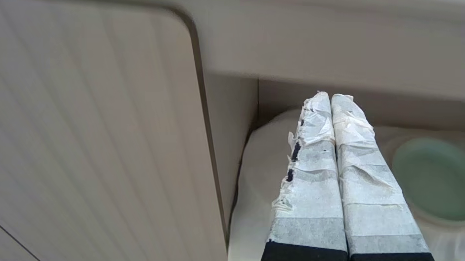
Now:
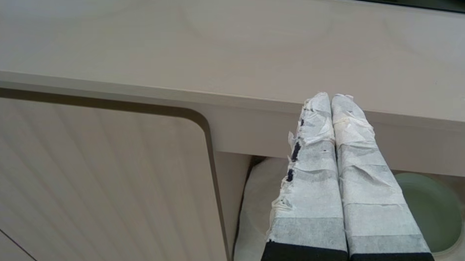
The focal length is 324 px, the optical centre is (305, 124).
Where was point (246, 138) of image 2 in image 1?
[244, 50]
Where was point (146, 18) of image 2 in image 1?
out of view
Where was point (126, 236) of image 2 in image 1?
[105, 195]
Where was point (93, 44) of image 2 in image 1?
out of view
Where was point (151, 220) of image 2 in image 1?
[133, 172]
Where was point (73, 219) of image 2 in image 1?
[41, 172]
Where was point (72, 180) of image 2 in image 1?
[33, 115]
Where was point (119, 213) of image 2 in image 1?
[94, 163]
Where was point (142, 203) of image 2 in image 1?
[120, 146]
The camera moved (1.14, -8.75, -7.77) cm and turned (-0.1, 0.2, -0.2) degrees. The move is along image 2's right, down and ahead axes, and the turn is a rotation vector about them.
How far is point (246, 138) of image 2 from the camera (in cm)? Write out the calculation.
In image 1: (244, 50)
Lens distortion: small
Corrected for the turn = (244, 50) rotated by (0.1, -0.2, 0.2) degrees = (243, 49)
Disparity in y = 49 - 138 = -89 px
Pixels from centre = 49 - 124 = -75 px
Depth = (focal length * move down - pixels from centre * move ahead) / disparity = (324 * (-8.75) - (-75) * (-7.77)) / (-89) = (-2835 - 582.75) / (-89) = -3417.75 / (-89) = 38.4 cm
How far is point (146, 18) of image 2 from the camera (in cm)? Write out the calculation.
In image 1: out of view, so can't triangulate
Estimated depth: about 41.6 cm
